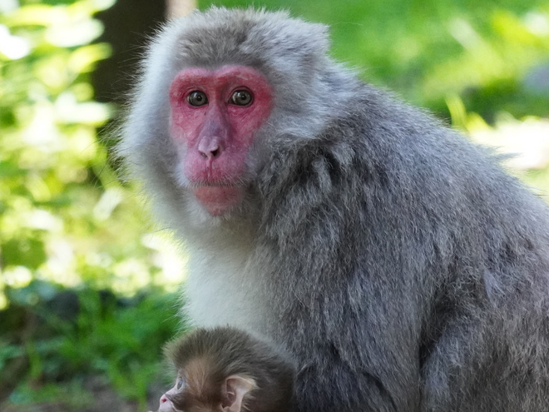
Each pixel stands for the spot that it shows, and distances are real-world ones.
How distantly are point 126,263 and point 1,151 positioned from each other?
0.86 meters

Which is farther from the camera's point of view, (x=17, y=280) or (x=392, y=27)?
(x=392, y=27)

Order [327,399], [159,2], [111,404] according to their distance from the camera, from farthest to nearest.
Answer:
[159,2] → [111,404] → [327,399]

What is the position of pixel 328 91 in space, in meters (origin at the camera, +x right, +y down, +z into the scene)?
(0.15, -0.32, 7.47)

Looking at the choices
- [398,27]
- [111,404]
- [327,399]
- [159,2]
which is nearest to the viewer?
[327,399]

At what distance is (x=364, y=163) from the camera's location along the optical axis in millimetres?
7160

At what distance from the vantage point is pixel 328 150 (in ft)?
23.6

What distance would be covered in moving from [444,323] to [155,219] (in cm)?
136

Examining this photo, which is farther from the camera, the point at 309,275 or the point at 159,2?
the point at 159,2

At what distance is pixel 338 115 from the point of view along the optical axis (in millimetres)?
7349

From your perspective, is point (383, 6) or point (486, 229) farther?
point (383, 6)

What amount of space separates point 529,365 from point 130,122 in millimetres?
1736

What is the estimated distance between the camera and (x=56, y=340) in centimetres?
1220

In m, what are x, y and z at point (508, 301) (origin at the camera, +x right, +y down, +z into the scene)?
(0.61, 0.25, 6.93)

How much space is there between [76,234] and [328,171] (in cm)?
759

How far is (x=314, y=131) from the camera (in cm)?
724

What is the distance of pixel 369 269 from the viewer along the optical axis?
6901 millimetres

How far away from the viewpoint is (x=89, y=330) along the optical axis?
12.3 meters

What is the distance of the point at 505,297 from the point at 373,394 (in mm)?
498

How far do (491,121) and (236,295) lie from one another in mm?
9360

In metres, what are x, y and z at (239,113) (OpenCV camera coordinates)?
(-0.10, -0.26, 7.34)

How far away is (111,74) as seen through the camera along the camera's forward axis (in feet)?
47.2

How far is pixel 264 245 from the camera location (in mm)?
7150
